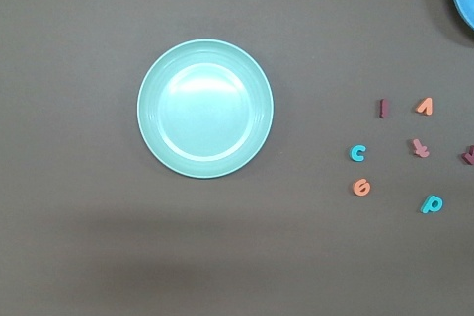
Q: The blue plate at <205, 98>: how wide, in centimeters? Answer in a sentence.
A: That'd be about 19.6 cm.
